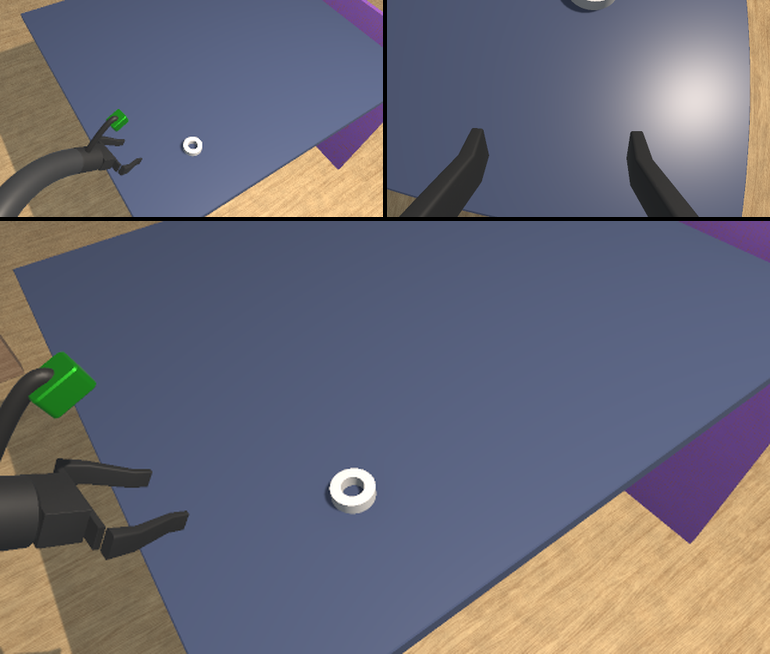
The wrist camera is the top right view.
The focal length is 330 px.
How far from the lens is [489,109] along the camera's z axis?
0.333 meters

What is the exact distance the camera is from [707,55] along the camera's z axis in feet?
1.188

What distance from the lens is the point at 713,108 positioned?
0.347m

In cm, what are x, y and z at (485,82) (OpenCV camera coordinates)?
(-9.7, -2.6, 34.0)

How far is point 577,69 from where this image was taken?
0.349m

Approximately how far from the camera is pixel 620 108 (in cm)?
34.1

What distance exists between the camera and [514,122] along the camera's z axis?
1.088ft

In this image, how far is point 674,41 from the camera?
1.194 feet

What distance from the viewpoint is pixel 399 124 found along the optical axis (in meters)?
0.323

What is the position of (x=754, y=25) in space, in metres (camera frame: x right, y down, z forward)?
(0.796, -0.372, 1.333)

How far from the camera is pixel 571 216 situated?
31.3 cm

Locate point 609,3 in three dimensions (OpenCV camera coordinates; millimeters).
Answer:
(34, -118, 363)
